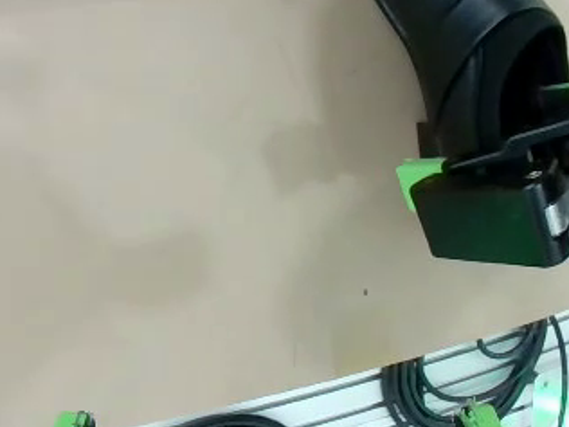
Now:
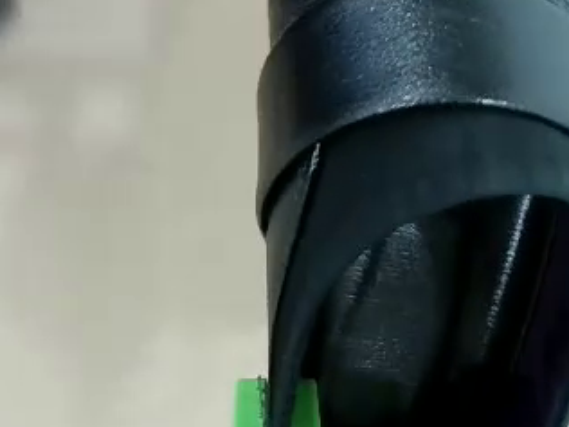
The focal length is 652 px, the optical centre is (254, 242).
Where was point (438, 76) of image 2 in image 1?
moved
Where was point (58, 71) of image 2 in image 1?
out of view
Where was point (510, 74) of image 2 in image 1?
moved
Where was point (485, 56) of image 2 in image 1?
moved
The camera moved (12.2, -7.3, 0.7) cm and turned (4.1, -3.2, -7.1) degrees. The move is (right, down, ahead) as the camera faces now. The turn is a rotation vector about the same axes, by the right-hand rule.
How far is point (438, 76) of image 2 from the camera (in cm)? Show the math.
In image 1: it moved, so can't triangulate
Depth by eye ~ 9.1 cm
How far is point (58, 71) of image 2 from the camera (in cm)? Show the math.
In image 1: out of view, so can't triangulate
Depth by eye ~ 30.3 cm
